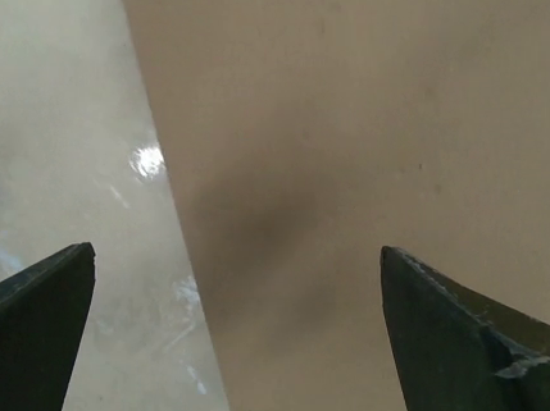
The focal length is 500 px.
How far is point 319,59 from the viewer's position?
195mm

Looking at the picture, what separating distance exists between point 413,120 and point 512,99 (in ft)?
0.127

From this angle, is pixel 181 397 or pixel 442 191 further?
pixel 181 397

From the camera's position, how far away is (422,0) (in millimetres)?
189

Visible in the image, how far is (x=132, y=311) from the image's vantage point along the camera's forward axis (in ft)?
0.947

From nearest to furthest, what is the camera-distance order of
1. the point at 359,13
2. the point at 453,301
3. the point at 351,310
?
1. the point at 453,301
2. the point at 359,13
3. the point at 351,310

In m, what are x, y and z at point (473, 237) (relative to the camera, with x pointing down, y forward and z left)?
(0.013, 0.204, -0.080)

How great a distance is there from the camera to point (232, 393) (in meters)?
0.224

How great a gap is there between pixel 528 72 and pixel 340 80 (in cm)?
7.2

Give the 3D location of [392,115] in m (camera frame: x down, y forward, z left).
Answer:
(-0.036, 0.198, -0.047)

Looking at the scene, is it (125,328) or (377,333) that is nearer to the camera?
(377,333)

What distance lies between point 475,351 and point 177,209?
147 millimetres

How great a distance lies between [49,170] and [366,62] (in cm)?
18.5

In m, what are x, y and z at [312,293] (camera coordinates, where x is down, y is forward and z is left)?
(0.037, 0.213, -0.015)

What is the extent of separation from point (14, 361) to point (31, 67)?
21.4 centimetres

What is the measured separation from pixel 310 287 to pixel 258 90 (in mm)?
85

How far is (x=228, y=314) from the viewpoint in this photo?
8.57 inches

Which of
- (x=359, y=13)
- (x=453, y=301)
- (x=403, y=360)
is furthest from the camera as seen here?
(x=359, y=13)

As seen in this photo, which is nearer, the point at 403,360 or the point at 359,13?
the point at 403,360

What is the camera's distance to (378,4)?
0.624ft

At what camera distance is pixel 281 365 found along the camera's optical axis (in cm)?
22.0

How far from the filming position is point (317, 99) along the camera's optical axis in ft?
0.650

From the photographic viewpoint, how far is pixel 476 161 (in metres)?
0.199
